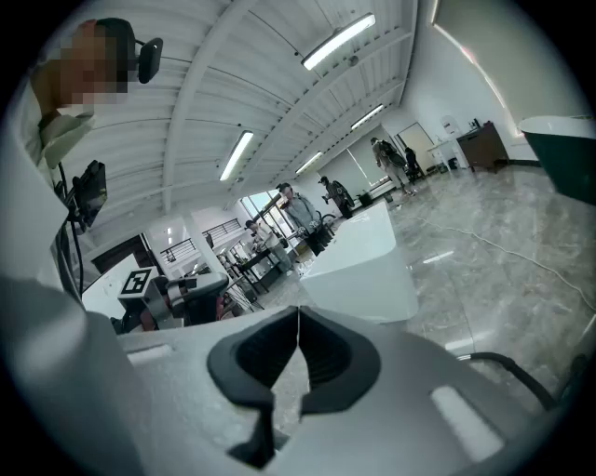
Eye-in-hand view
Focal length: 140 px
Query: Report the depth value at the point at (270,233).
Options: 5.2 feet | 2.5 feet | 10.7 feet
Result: 10.7 feet
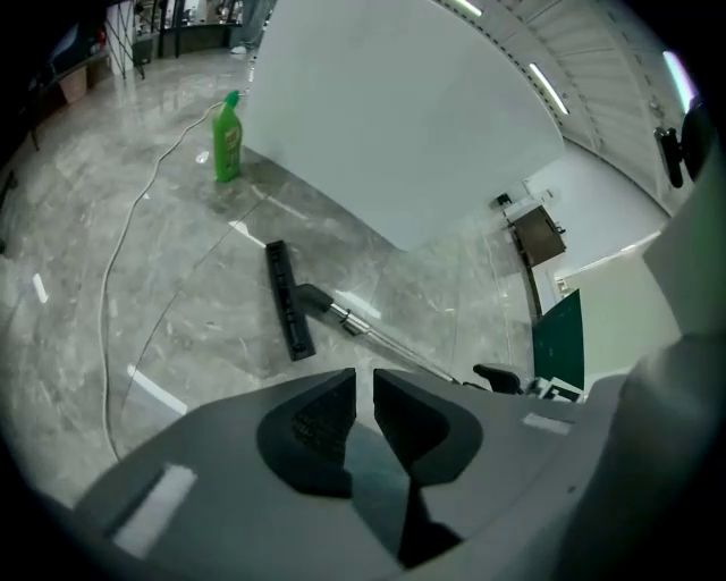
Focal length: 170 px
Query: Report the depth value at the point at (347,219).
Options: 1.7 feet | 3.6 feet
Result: 1.7 feet
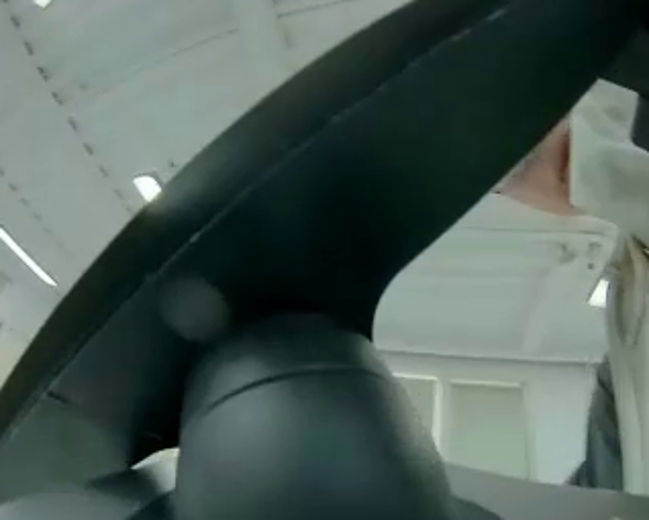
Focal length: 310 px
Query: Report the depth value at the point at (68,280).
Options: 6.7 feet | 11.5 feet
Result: 11.5 feet
